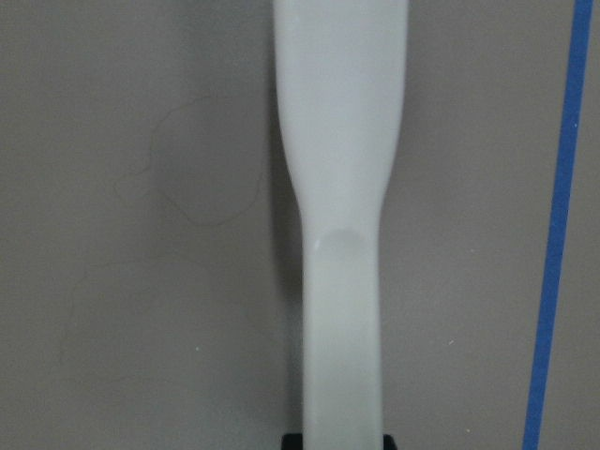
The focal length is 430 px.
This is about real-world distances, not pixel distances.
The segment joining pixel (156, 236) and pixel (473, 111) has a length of 0.188 metres.
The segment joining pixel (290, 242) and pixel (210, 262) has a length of 0.047 metres.
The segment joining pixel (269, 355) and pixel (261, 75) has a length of 0.159 metres.
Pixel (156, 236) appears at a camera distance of 0.243 metres.
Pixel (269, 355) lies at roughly 0.256 metres from the camera.
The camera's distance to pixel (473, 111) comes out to 0.235 metres.
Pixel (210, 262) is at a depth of 0.246 metres.
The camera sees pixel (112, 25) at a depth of 0.223 metres.
